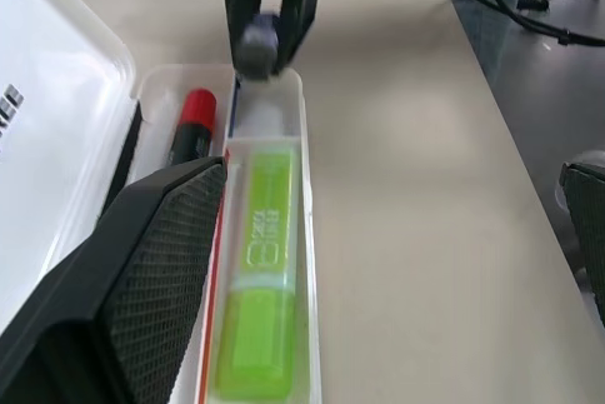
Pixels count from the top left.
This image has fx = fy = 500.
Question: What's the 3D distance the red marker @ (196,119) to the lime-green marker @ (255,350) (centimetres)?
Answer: 12.4 centimetres

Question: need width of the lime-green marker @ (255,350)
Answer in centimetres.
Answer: 2.4 centimetres

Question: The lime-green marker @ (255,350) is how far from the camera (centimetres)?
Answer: 17.3 centimetres

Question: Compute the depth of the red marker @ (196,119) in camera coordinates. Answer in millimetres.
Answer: 250 millimetres

